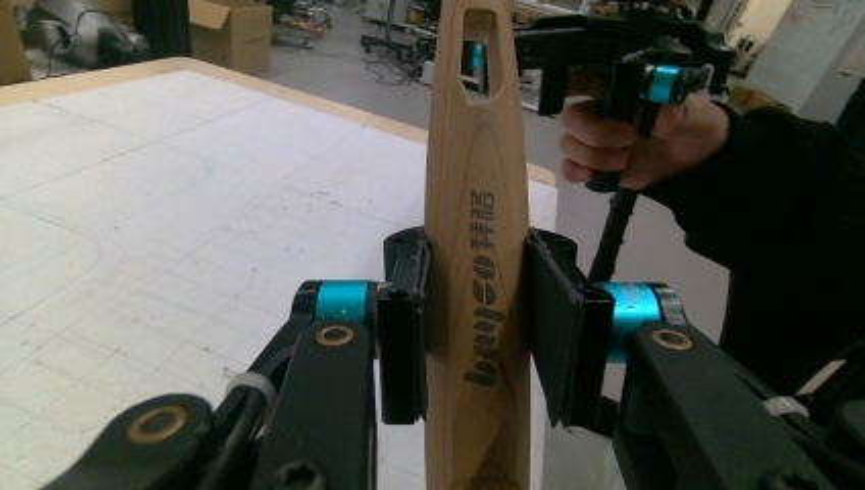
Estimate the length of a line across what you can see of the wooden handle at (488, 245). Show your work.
Actual span ≈ 1.7 cm
Endpoints: (431, 245), (521, 245)
Span in the image = 521 - 431 = 90 px
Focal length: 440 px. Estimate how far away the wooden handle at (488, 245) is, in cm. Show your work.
Distance from the camera = focal length × actual span / span in the image = 440 × 1.7 / 90 = 8.3 cm
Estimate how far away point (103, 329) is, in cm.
22.5
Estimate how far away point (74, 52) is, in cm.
190.4
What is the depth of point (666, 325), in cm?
7.4
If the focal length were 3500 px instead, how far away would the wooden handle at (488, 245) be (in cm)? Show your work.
Distance from the camera = focal length × actual span / span in the image = 3500 × 1.7 / 90 = 66.1 cm
